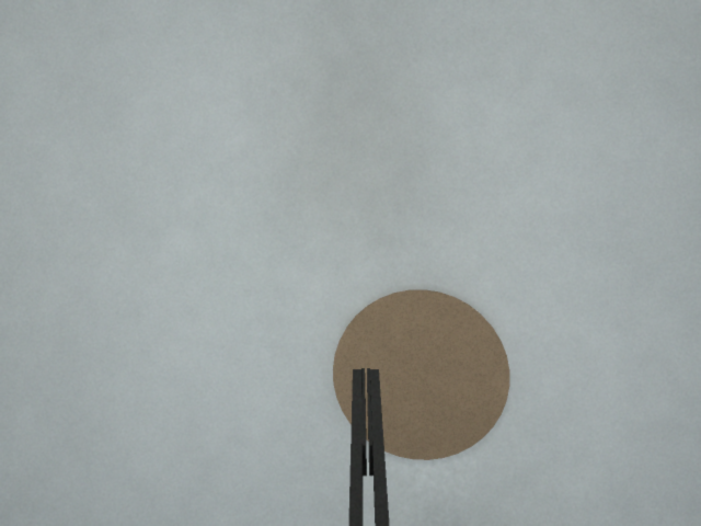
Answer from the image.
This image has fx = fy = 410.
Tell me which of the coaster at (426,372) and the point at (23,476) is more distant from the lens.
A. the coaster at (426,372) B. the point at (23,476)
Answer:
B
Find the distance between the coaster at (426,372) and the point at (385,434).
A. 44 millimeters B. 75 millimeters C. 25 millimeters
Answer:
A
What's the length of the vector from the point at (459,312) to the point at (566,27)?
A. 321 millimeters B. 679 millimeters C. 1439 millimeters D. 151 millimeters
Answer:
D
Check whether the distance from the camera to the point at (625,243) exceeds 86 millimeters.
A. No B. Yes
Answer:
B
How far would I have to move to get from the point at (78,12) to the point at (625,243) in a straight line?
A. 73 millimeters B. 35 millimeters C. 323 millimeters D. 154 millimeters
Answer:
C
